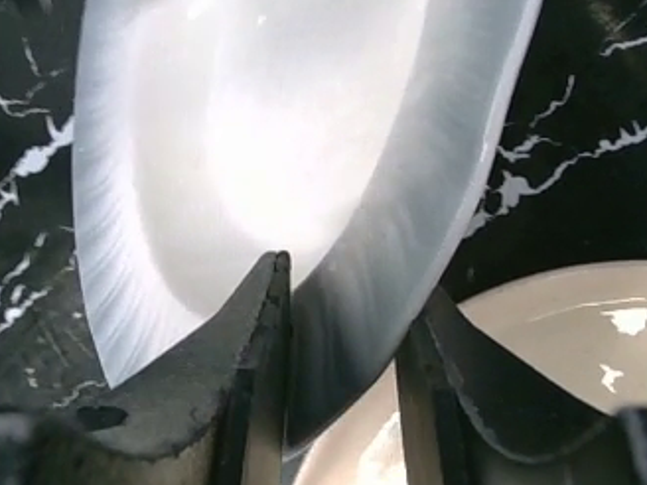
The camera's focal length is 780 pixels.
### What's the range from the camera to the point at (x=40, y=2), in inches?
About 7.6 in.

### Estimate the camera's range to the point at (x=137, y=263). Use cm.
About 20.9 cm.

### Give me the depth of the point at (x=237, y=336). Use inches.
About 4.1 in.

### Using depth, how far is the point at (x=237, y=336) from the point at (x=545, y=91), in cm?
About 15.6 cm.

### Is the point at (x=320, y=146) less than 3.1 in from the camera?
No.

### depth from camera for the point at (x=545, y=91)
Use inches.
About 9.0 in.

